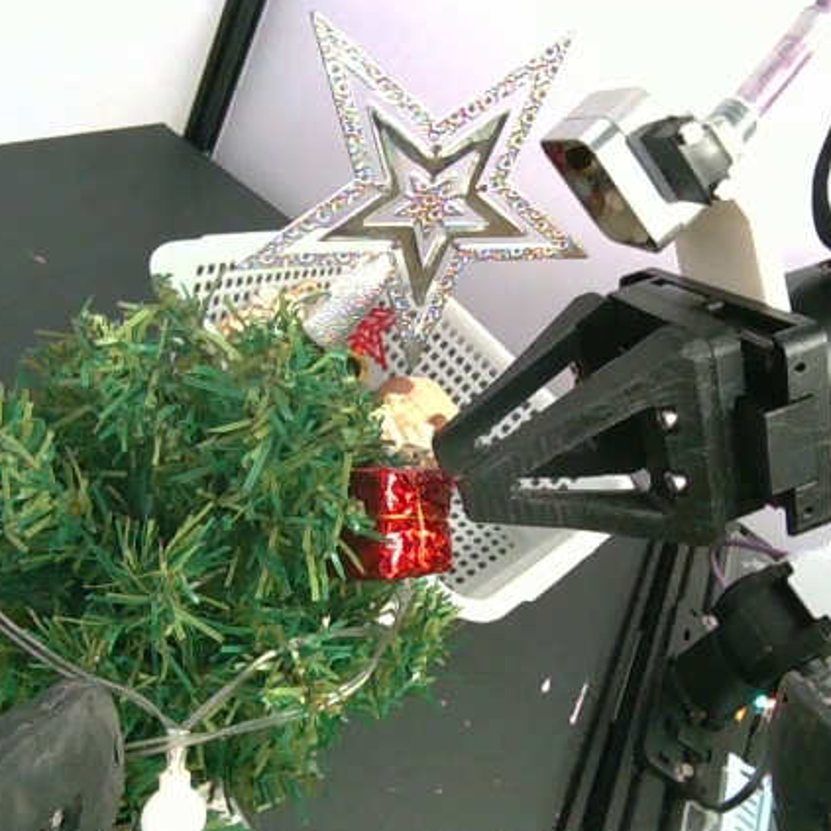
Moving a pointer leftward across the image, is the white bulb reached after the silver star topper? -> yes
In a Cartesian frame with y pointing up over the image, would subtracting the y of the ornament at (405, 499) from the y of the silver star topper give a negative or positive number? -> positive
Suppose the white bulb stays put and the silver star topper gets nudged toward it. Seen from the camera, does the silver star topper slide left or right? -> left
Does a band rising from the image's bottom edge touch the ornament before it touches the silver star topper? -> yes
